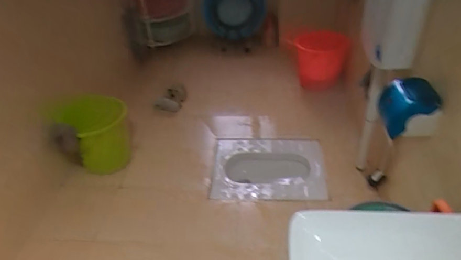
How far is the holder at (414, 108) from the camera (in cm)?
103.4
